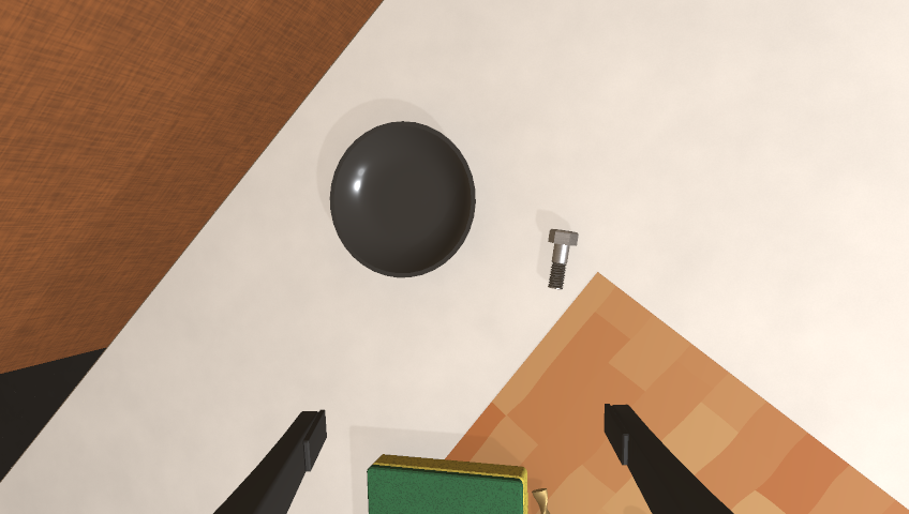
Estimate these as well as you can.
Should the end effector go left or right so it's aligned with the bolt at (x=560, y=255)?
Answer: Right
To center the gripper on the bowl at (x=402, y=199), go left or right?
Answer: Left
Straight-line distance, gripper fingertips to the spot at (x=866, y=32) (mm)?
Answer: Approximately 323 mm
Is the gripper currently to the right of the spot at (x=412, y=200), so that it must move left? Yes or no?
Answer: Yes
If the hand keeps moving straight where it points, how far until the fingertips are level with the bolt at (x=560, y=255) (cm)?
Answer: Approximately 21.4 cm
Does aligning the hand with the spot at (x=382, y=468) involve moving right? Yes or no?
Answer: No
